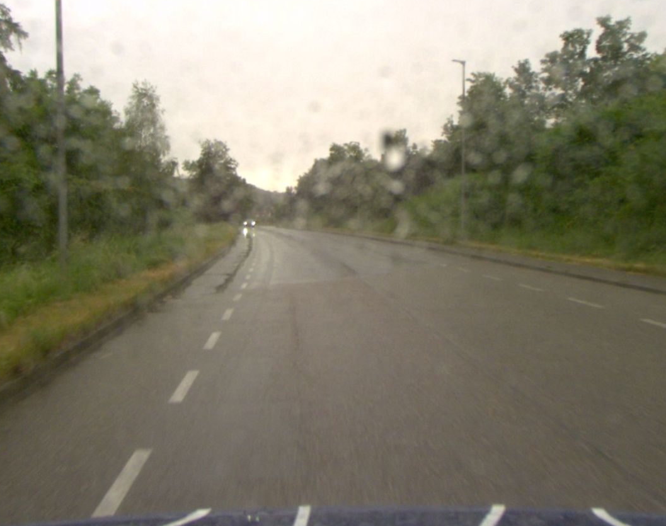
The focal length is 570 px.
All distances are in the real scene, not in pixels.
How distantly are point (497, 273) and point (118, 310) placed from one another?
9795 millimetres

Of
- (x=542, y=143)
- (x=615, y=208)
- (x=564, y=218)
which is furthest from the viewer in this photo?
(x=542, y=143)

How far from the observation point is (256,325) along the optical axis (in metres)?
8.87

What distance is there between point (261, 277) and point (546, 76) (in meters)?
23.5

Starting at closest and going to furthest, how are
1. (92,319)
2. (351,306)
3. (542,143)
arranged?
1. (92,319)
2. (351,306)
3. (542,143)

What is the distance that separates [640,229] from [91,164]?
98.1ft

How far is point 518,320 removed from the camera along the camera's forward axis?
874 centimetres

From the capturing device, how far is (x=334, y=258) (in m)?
20.9

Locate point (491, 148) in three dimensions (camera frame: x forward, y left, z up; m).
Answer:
(26.83, -7.31, 5.39)

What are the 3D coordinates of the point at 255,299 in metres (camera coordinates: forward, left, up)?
(11.53, 1.59, -0.71)

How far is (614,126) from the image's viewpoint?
67.6 ft

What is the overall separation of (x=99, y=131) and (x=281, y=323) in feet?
119

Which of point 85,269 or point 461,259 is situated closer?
point 85,269

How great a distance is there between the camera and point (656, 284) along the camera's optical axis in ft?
39.1

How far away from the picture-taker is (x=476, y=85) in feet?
86.9

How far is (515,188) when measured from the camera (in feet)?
86.6

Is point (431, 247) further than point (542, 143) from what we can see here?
No

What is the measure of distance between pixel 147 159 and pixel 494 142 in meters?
19.9

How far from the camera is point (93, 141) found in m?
39.8

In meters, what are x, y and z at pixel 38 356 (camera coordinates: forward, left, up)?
(5.90, 3.08, -0.96)

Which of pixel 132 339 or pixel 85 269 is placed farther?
pixel 85 269

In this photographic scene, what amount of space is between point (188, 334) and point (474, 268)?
9993 mm

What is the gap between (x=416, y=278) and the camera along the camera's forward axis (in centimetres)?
1429
